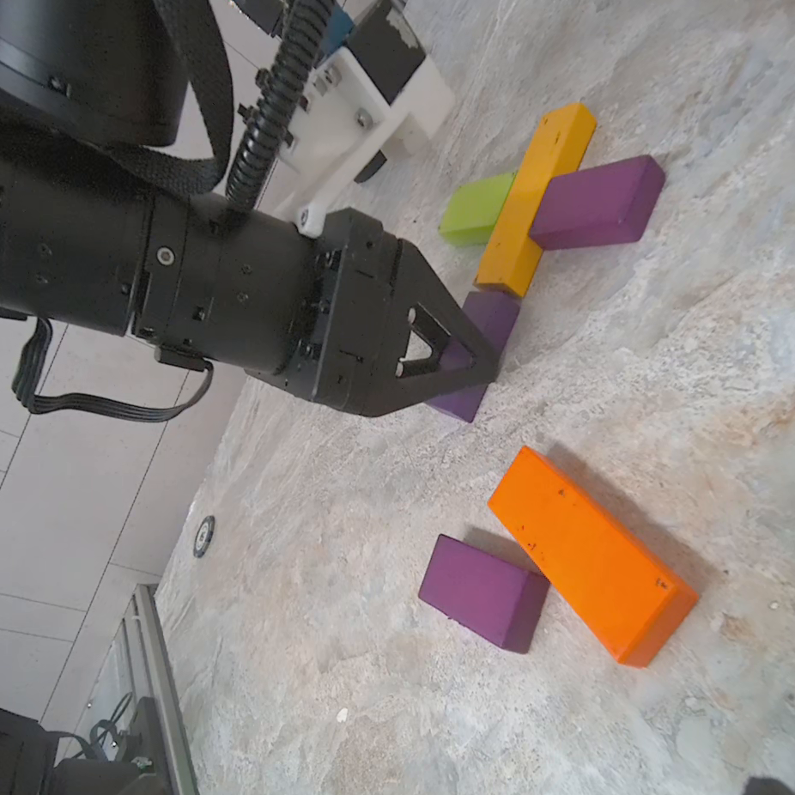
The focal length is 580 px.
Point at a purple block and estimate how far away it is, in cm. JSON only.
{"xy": [476, 585], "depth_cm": 23.6}
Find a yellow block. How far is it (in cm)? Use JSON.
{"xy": [561, 138], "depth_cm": 29.0}
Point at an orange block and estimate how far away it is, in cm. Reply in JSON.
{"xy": [625, 593], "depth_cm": 18.3}
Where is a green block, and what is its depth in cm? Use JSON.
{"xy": [476, 203], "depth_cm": 34.0}
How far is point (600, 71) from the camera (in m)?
0.315
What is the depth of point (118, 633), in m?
0.713
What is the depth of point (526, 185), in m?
0.302
